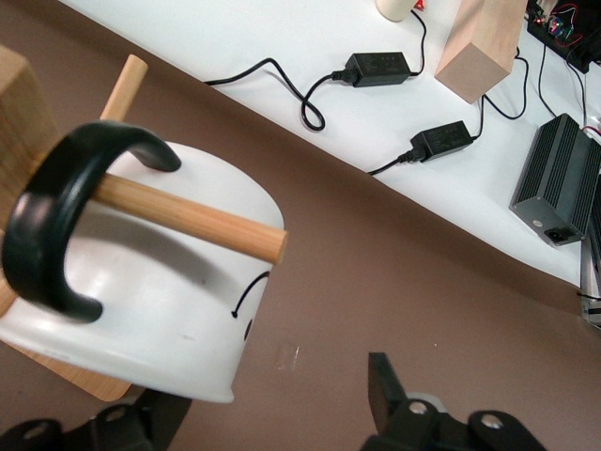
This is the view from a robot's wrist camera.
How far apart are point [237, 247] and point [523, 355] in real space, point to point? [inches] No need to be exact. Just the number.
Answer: 24
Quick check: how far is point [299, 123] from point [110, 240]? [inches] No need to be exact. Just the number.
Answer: 18
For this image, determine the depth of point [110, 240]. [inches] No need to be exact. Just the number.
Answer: 5
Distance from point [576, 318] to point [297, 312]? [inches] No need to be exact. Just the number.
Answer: 20
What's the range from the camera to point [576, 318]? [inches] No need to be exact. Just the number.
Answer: 25
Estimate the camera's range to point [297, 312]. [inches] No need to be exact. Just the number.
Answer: 17
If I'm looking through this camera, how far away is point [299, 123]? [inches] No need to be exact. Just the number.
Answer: 21
